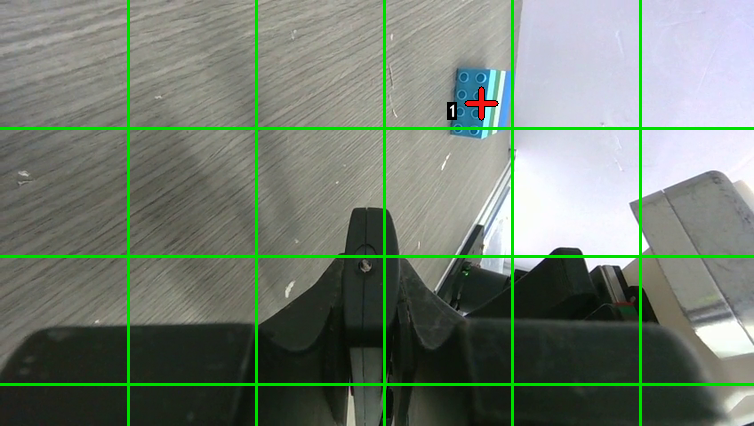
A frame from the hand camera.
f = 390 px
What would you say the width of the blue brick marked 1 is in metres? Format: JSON {"estimate_m": 0.035}
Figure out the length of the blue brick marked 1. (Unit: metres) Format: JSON {"estimate_m": 0.062}
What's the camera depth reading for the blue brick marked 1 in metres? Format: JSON {"estimate_m": 0.362}
